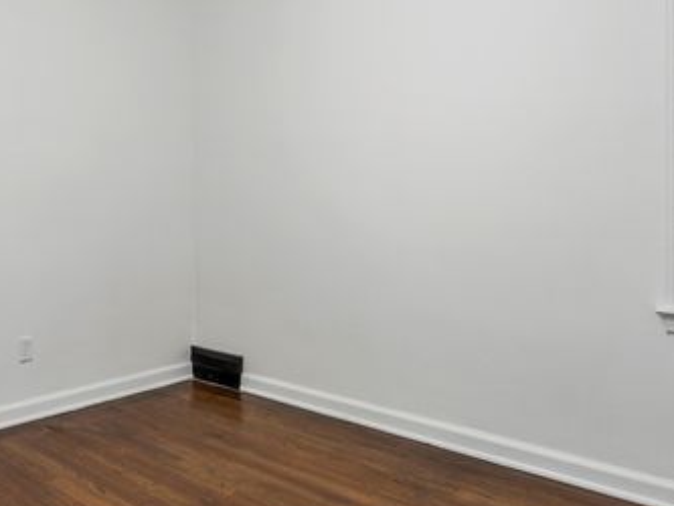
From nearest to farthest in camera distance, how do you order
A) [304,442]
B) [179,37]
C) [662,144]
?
1. [662,144]
2. [304,442]
3. [179,37]

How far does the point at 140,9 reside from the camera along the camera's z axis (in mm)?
3998

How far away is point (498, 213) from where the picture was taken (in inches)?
127

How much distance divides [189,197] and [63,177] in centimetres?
95

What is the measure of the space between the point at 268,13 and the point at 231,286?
166cm

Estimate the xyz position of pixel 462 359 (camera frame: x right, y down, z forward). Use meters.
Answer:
(0.56, 0.48, 3.37)

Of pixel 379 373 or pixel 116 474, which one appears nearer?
pixel 116 474

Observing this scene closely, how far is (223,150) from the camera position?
4.24 meters

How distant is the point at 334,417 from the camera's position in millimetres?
3780

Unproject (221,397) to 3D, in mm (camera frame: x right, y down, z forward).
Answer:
(-691, 846, 4080)

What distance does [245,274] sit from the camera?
13.8 feet

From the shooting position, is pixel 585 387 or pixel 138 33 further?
pixel 138 33

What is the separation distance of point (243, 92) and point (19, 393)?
2133mm

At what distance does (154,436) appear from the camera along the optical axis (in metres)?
3.39

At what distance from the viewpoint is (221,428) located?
11.7ft

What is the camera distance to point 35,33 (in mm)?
3434

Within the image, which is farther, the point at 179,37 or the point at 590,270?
the point at 179,37

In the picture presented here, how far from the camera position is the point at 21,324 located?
346 cm

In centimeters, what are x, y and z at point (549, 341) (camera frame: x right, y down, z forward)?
(87, 36, 312)

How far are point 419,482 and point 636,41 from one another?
196 centimetres

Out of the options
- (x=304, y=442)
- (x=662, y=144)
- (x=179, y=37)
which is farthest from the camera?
(x=179, y=37)

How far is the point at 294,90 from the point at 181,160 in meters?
0.94

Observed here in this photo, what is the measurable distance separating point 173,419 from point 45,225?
1244 mm
